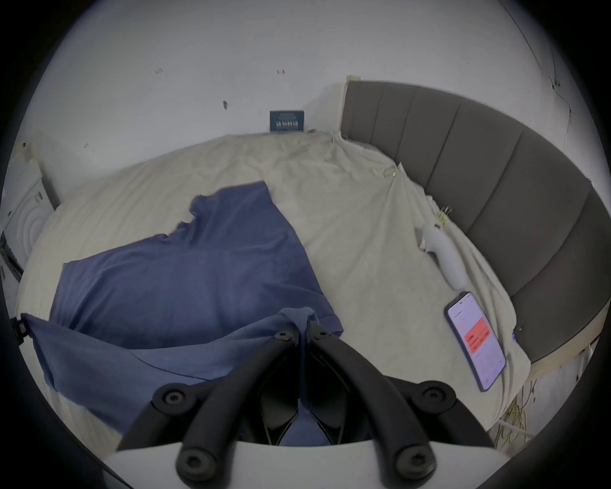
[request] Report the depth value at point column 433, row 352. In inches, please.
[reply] The depth is 6.7 in.
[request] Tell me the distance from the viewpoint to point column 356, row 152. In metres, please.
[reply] Around 0.534 m.
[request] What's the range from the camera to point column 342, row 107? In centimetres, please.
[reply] Point column 342, row 107 sits about 73.4 cm away.
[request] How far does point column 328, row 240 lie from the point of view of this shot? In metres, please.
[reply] Roughly 0.278 m.
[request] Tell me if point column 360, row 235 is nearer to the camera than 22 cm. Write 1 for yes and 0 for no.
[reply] 0
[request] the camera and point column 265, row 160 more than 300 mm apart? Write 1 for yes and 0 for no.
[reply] 1
